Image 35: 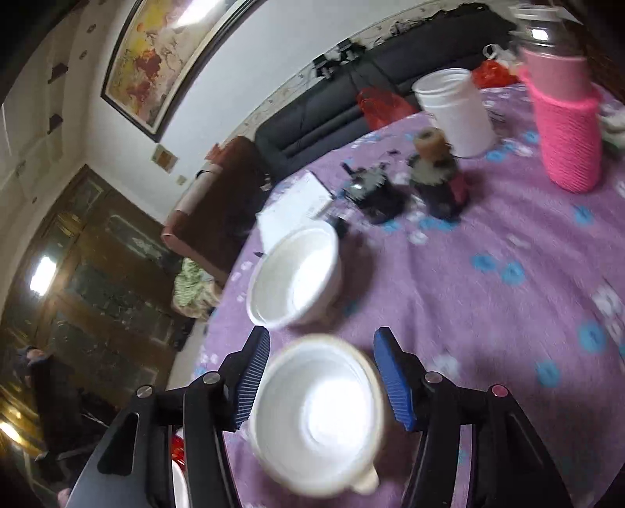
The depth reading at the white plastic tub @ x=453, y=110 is 19.9 cm.
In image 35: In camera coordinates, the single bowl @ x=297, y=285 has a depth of 32.9 cm.
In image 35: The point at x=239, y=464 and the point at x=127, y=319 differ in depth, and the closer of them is the point at x=239, y=464.
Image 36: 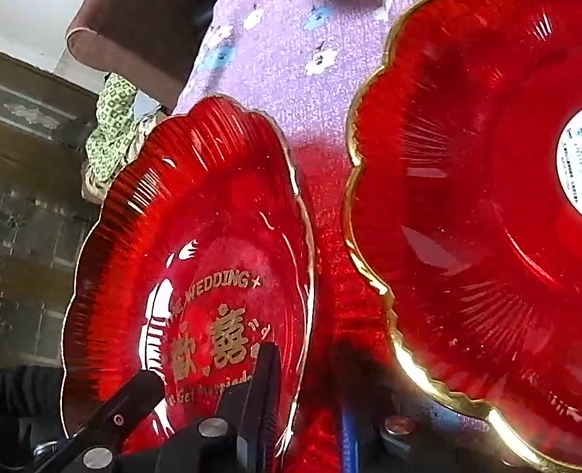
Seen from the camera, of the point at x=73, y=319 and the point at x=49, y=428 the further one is the point at x=49, y=428.
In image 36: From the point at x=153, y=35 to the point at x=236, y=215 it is 119.3 cm.
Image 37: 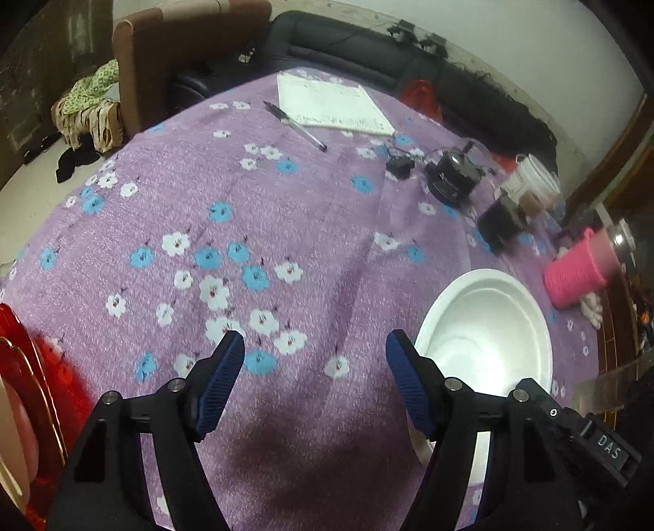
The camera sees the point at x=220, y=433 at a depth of 12.7 cm.
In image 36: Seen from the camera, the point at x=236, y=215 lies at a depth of 17.3 cm.
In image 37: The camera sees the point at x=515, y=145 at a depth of 89.1 cm.
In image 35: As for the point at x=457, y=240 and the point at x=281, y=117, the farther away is the point at x=281, y=117.
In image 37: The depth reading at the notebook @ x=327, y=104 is 34.4 cm.
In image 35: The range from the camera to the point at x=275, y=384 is 21.5 cm.
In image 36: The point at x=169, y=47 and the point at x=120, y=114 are 65.4 cm apart.
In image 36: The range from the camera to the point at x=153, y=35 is 107.4 cm.
